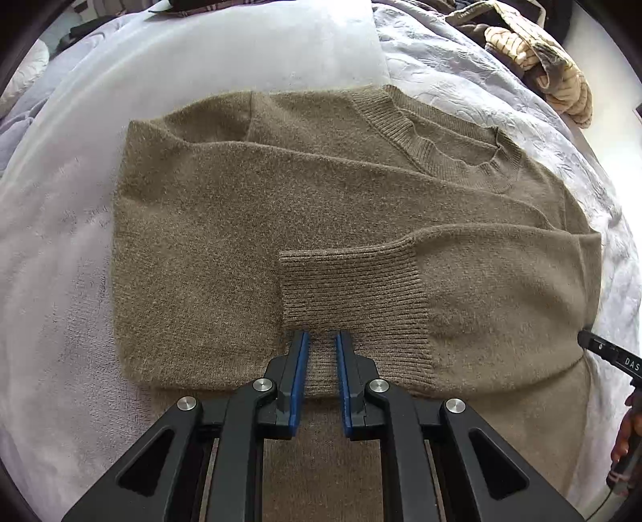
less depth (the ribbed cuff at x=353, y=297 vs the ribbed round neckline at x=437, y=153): the ribbed cuff
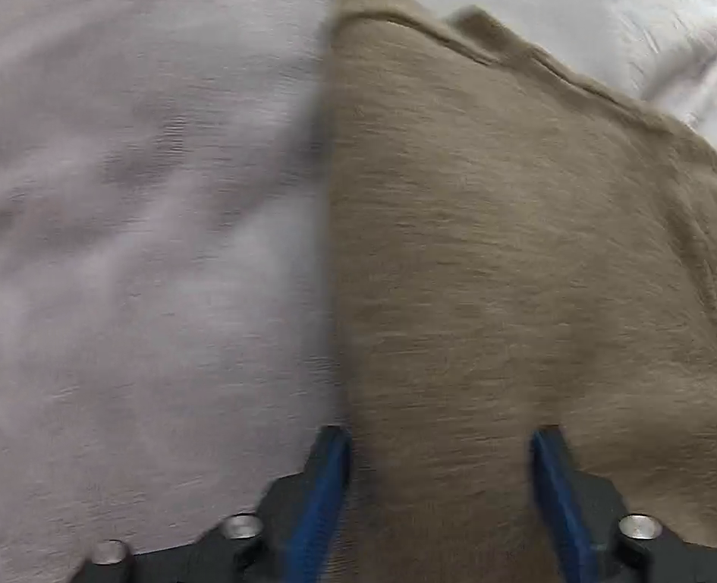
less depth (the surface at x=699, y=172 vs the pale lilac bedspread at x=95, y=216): the pale lilac bedspread at x=95, y=216
